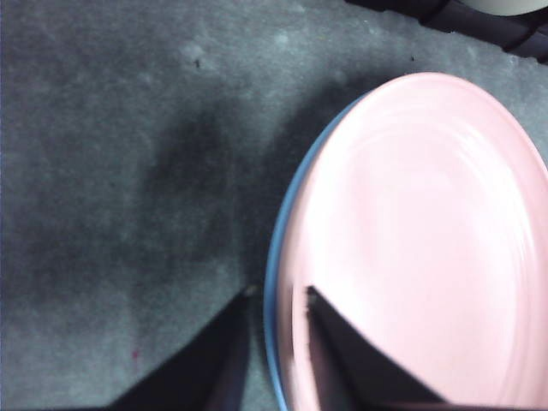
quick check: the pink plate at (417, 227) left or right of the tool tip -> Should be right.
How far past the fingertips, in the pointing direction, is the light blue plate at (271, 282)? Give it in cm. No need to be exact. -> About 1 cm along the axis.
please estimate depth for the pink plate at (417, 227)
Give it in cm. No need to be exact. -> The pink plate at (417, 227) sits about 20 cm away.
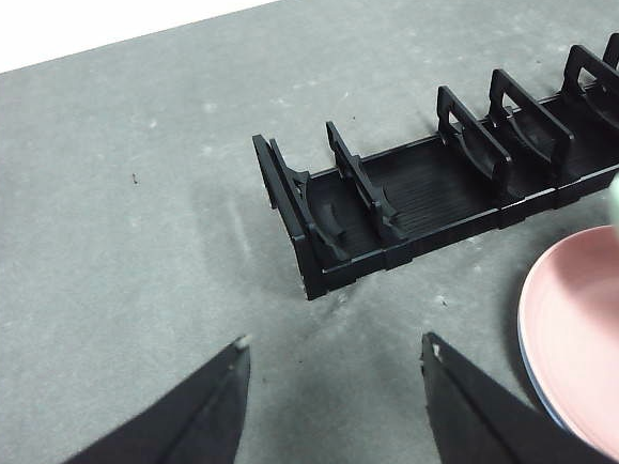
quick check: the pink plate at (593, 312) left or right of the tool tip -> Should be right.
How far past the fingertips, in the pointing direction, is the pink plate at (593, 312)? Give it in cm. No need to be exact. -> About 21 cm along the axis.
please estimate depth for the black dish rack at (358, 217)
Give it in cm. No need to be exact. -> The black dish rack at (358, 217) sits about 42 cm away.
